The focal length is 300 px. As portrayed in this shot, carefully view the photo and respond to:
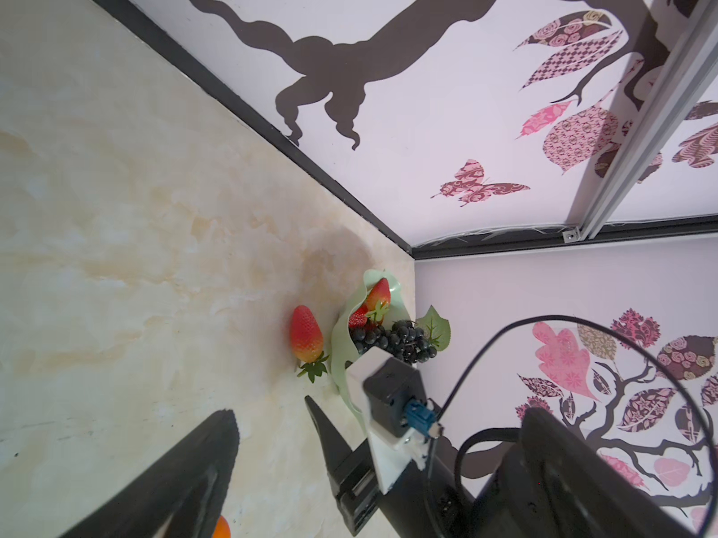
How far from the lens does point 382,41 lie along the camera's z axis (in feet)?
0.941

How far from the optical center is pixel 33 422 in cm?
17.6

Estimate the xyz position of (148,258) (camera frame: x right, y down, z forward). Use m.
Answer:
(-0.152, -0.008, 0.229)

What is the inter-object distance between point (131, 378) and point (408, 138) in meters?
0.398

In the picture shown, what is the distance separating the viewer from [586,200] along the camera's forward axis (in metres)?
0.593

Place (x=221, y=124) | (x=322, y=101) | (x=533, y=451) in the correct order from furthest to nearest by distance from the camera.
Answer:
(x=322, y=101) → (x=221, y=124) → (x=533, y=451)

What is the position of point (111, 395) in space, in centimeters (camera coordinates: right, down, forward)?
(-15.7, 7.5, 20.6)

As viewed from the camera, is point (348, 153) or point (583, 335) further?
point (583, 335)

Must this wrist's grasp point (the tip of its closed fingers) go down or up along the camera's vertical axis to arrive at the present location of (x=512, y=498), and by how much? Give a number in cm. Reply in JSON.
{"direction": "down", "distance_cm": 6.9}

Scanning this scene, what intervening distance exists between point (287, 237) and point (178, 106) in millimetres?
157

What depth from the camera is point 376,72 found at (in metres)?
0.322

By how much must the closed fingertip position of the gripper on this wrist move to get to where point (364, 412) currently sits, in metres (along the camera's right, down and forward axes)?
(-0.001, 0.039, 0.102)

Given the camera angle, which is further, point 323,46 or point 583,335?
point 583,335

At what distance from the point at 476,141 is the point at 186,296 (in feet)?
1.360

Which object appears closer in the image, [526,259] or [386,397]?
[386,397]

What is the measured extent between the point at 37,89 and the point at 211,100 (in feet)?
0.406

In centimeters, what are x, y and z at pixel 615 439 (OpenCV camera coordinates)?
(54.9, 34.1, 62.4)

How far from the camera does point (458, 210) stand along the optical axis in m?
0.677

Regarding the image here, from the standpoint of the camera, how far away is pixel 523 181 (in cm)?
54.2

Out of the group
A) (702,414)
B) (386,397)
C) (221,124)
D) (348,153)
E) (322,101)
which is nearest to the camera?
(386,397)

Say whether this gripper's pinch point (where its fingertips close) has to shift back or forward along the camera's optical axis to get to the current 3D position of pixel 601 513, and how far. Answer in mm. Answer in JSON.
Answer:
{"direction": "back", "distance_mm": 37}

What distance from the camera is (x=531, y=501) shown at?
0.159 meters

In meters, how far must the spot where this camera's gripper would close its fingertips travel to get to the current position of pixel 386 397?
0.091

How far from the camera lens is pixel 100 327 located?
20.2 cm

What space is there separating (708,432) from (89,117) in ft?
3.215

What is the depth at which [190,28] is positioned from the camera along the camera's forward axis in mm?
265

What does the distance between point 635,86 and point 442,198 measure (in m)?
0.336
